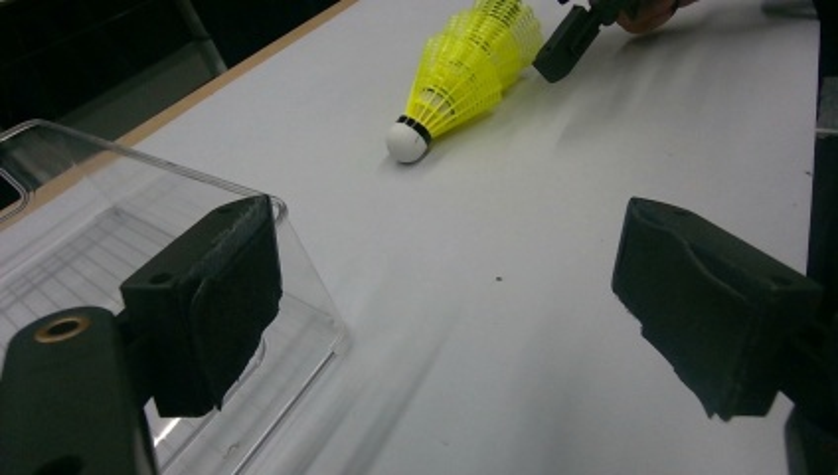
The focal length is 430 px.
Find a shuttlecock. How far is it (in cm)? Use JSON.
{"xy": [475, 56], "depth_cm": 27.9}
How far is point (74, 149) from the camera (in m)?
0.266
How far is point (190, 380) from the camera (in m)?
0.071
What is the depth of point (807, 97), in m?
0.250
